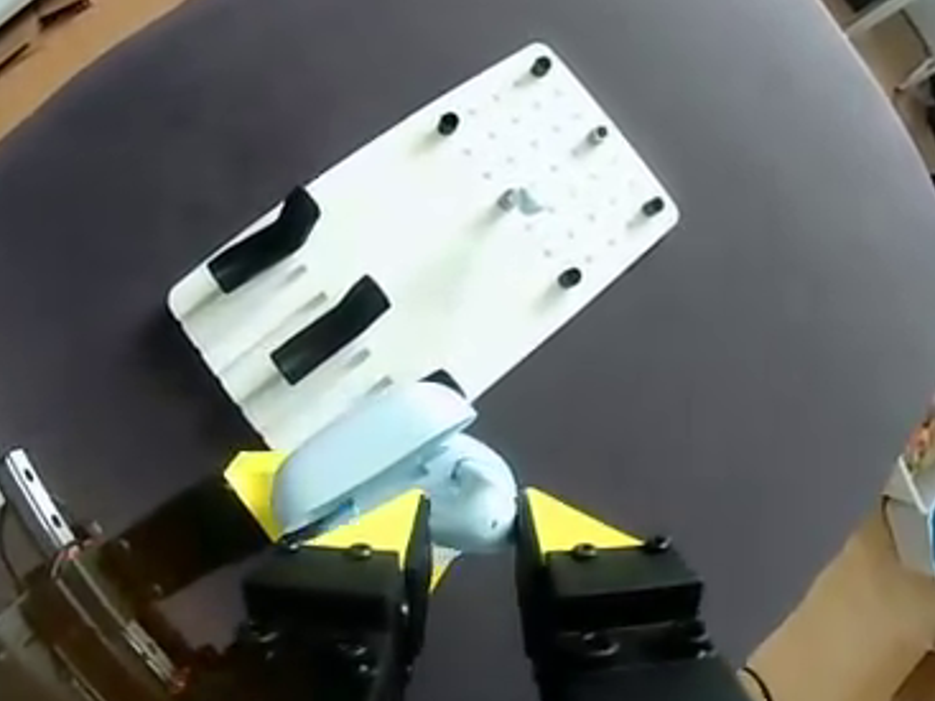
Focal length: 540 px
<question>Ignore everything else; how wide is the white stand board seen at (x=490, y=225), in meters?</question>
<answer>approx. 0.158 m</answer>
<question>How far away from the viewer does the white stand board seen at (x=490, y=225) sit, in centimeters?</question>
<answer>approx. 32.2 cm</answer>
